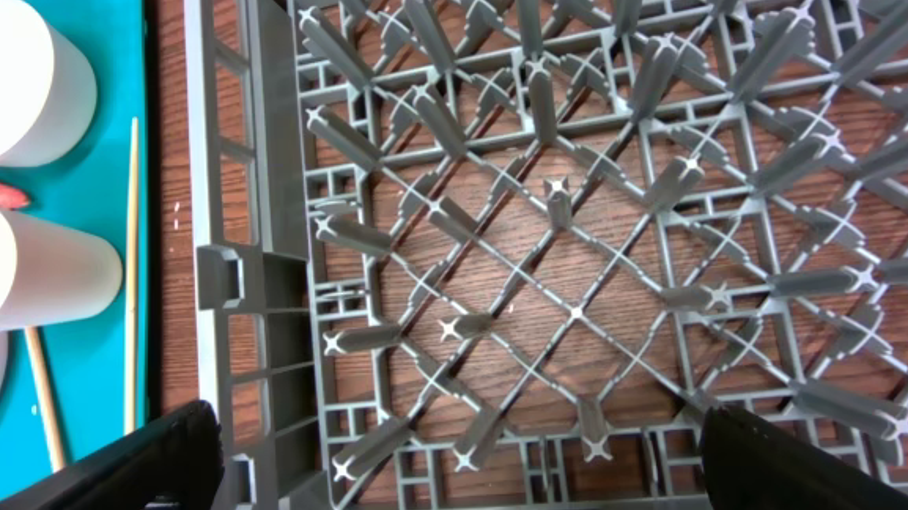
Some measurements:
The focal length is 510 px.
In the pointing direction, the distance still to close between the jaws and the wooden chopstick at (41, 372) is 20.5cm.
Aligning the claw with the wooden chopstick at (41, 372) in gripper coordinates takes 28.9cm left and 15.3cm down.
